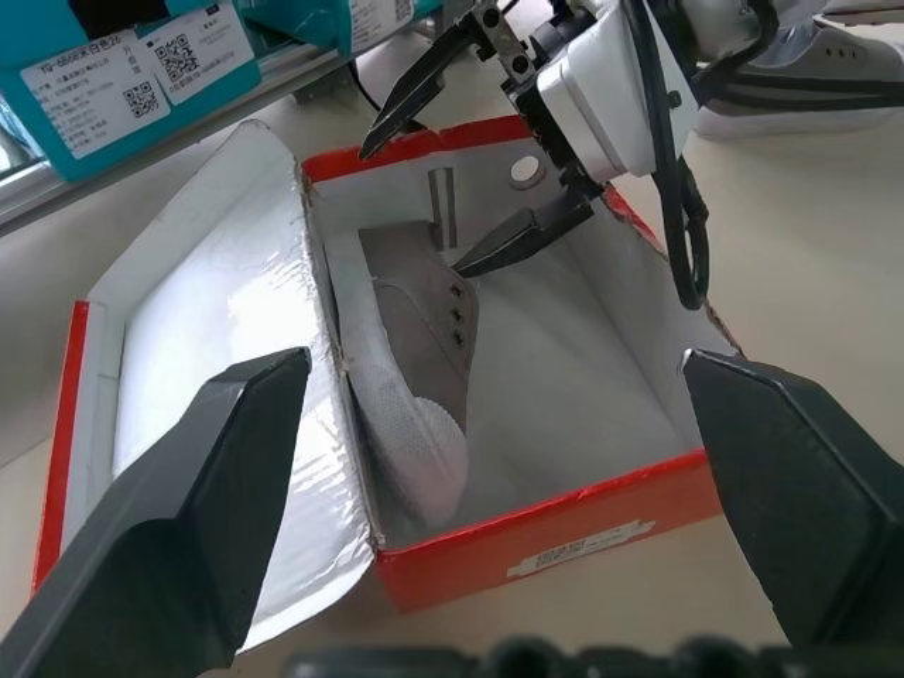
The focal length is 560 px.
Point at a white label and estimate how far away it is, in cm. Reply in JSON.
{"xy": [629, 530], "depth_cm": 20.9}
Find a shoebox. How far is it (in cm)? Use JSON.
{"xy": [102, 78], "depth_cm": 25.4}
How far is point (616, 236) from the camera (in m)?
0.250
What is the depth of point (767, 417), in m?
0.076
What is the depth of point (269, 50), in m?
0.337
